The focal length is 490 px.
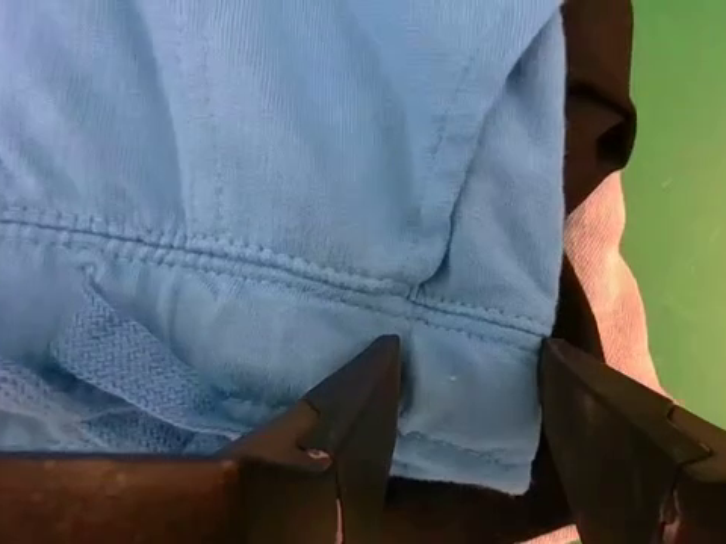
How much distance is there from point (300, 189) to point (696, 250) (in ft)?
0.51

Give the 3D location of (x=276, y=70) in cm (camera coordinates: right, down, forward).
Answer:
(-2.0, -4.7, 11.7)

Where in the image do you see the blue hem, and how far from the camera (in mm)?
(443, 340), 106 mm

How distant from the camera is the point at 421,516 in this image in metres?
0.12

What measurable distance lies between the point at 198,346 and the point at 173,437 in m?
0.02

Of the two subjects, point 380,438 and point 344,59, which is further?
point 344,59

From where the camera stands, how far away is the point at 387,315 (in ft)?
0.36

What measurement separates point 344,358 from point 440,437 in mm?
28

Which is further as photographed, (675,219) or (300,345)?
(675,219)

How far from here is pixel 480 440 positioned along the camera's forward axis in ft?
0.35

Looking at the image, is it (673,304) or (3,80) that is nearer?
(3,80)

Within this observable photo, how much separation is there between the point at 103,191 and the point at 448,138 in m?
0.08

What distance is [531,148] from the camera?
0.10 meters

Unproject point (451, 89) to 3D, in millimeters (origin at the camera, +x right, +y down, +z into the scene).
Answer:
(19, -40, 105)

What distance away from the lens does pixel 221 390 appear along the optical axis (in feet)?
0.38

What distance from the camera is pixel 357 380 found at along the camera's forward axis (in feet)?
0.27

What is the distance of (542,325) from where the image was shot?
10.2 cm

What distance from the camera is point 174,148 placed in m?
0.12
